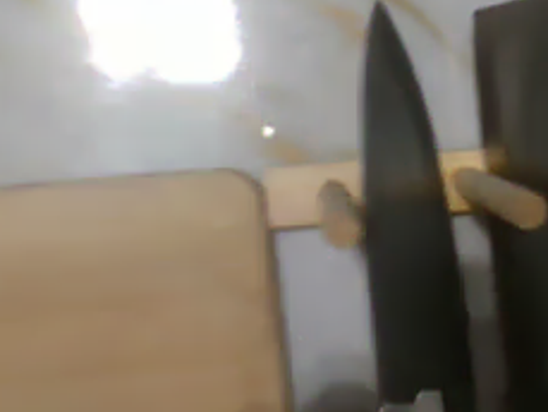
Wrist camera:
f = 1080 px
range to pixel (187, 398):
34.4 centimetres.
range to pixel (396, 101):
31.8 centimetres.
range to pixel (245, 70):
35.3 centimetres.
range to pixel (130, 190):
33.8 centimetres.
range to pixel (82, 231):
33.9 centimetres.
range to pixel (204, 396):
34.4 centimetres.
